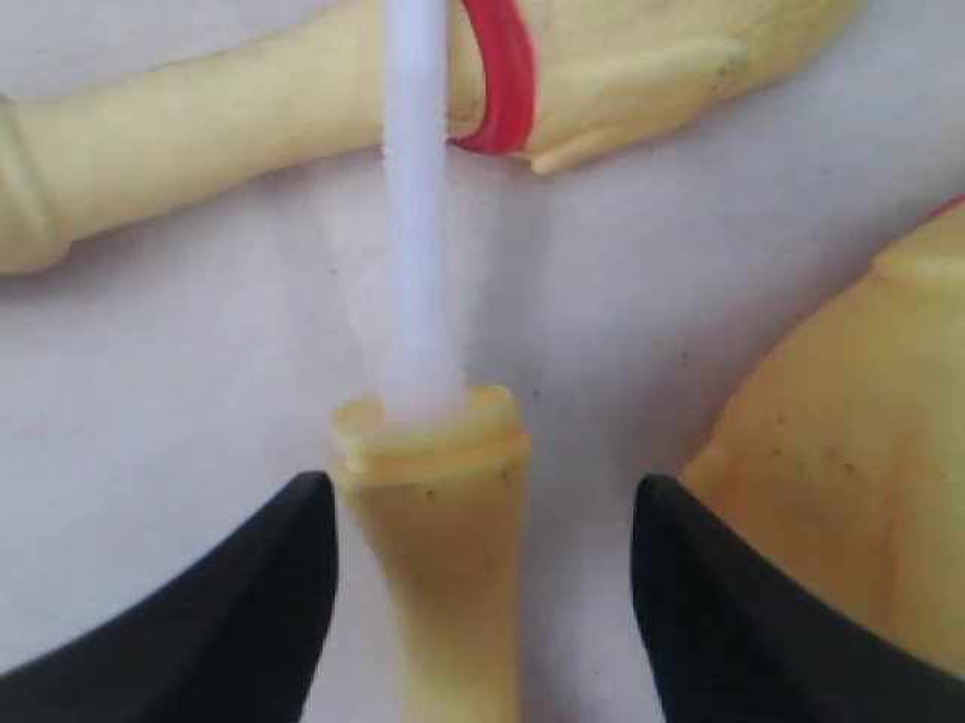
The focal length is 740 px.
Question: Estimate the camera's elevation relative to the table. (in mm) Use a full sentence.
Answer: The lens's height over the table is 179 millimetres.

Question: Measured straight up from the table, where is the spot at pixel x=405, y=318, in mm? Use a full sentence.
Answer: The spot at pixel x=405, y=318 is 40 millimetres above the table.

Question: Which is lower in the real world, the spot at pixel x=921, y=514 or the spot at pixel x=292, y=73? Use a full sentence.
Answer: The one that's lower is the spot at pixel x=292, y=73.

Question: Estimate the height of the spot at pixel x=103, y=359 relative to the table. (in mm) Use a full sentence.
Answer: Relative to the table, the height of the spot at pixel x=103, y=359 is 0 millimetres.

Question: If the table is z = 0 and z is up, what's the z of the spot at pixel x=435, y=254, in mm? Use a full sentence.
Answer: The spot at pixel x=435, y=254 is 44 millimetres above the table.

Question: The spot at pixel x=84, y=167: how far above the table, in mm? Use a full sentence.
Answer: Relative to the table, the height of the spot at pixel x=84, y=167 is 39 millimetres.

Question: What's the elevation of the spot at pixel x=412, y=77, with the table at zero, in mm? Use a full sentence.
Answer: Relative to the table, the height of the spot at pixel x=412, y=77 is 53 millimetres.

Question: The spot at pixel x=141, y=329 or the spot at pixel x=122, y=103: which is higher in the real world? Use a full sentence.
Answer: Of the spot at pixel x=141, y=329 and the spot at pixel x=122, y=103, the spot at pixel x=122, y=103 is higher.

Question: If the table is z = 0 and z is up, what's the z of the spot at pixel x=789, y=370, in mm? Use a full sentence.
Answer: The spot at pixel x=789, y=370 is 41 millimetres above the table.

